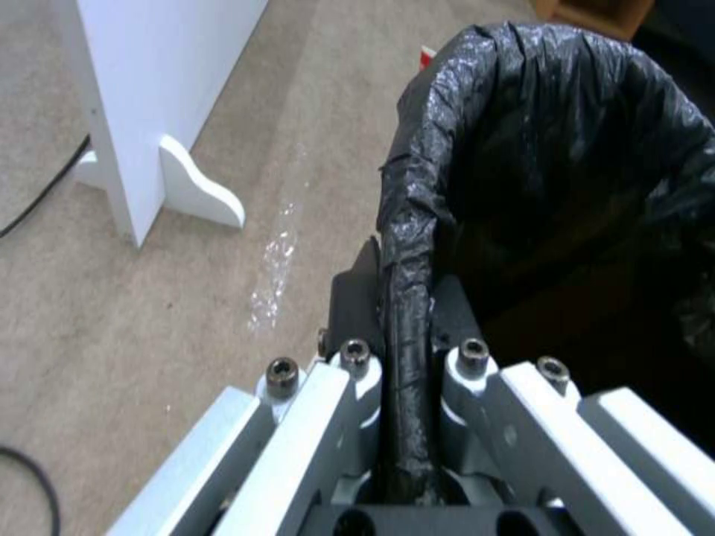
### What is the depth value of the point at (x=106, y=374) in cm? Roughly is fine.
48

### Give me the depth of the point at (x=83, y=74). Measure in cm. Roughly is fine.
40

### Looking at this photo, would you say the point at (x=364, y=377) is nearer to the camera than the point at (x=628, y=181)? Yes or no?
yes

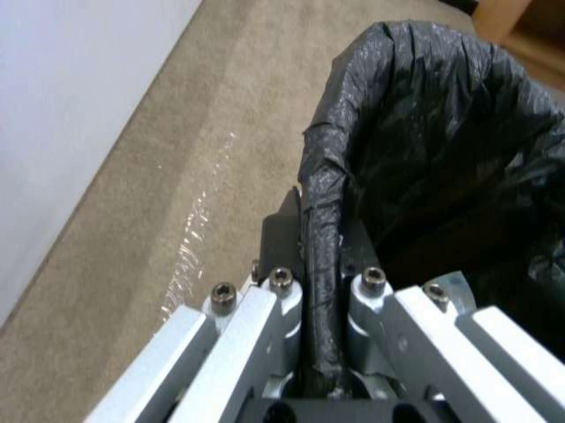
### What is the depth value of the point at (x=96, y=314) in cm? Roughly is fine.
44

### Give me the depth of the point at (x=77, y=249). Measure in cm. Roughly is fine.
48

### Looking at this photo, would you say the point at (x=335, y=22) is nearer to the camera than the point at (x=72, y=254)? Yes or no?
no

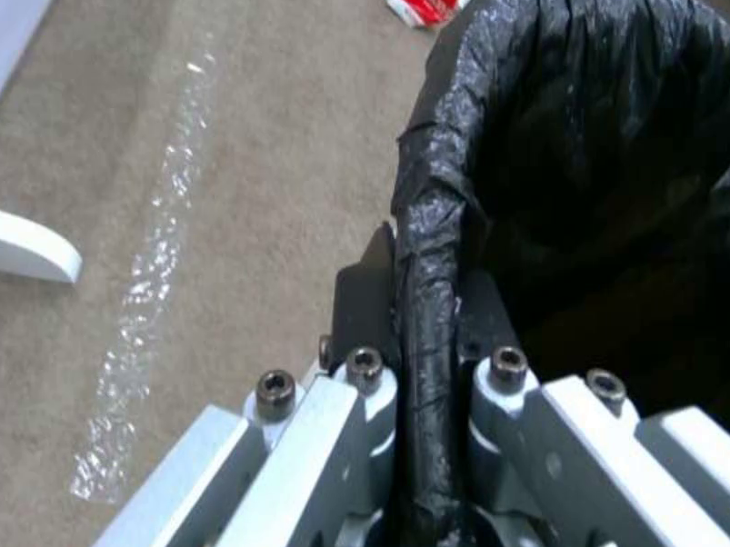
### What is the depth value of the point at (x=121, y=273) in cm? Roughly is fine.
49

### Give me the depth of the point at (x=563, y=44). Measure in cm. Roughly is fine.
14

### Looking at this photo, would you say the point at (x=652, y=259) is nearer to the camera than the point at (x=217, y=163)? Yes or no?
yes

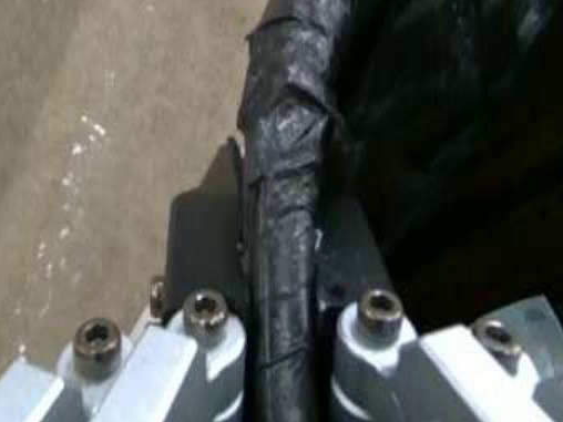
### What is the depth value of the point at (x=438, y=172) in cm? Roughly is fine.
20

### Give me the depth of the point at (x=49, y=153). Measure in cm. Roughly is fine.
55

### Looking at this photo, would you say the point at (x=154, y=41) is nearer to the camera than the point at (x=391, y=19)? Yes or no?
no

